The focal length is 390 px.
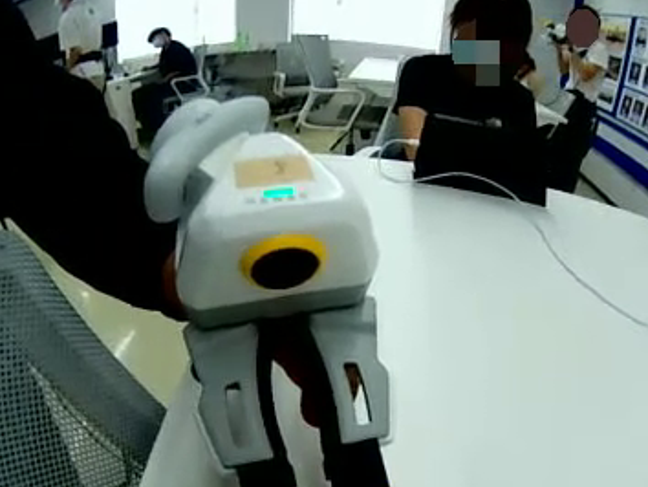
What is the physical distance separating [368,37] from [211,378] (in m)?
4.72

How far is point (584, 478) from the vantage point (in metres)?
0.18

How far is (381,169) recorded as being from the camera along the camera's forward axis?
64.3 centimetres

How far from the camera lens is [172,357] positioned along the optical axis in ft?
4.27

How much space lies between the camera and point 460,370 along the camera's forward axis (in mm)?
274

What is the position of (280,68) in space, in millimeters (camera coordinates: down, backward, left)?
(-1926, -3878, 472)

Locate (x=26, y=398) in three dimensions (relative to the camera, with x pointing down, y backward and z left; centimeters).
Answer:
(7.5, -15.8, 17.2)

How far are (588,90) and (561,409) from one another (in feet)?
7.92

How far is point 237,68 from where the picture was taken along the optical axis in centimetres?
408.5

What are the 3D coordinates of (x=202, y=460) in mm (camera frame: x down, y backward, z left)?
(132, -205, 79)

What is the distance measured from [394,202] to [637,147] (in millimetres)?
3251

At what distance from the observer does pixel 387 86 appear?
192.2cm

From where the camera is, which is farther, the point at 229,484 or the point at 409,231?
the point at 409,231

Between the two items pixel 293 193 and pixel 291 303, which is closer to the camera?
pixel 293 193

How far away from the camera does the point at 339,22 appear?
4.02 metres

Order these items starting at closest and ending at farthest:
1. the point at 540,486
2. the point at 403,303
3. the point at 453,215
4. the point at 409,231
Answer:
the point at 540,486 → the point at 403,303 → the point at 409,231 → the point at 453,215

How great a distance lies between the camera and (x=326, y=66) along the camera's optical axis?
94.23 inches

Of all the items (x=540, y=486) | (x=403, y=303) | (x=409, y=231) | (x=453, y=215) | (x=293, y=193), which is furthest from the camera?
(x=453, y=215)

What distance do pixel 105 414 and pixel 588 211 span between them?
76.0 cm

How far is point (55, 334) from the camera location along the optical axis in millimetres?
181

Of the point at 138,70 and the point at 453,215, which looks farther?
the point at 138,70

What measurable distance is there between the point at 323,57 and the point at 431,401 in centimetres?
252.9

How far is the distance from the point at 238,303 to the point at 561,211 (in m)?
0.62
